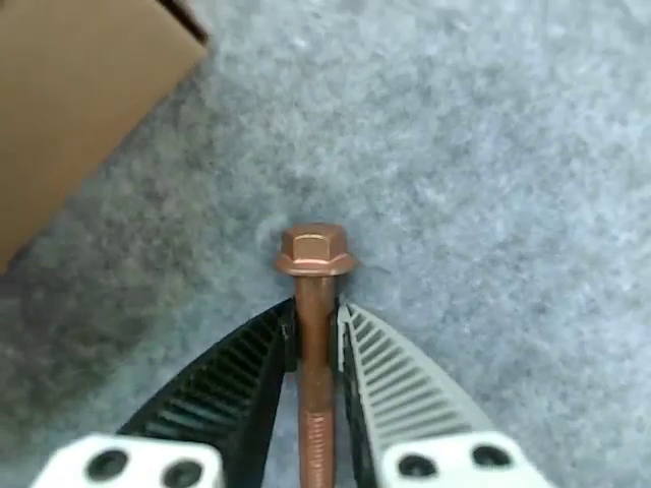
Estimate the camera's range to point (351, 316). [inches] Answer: approx. 4.5 in
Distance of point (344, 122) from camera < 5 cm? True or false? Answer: false
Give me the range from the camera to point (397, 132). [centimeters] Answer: approx. 11.6 cm
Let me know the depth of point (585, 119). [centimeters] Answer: approx. 11.6 cm
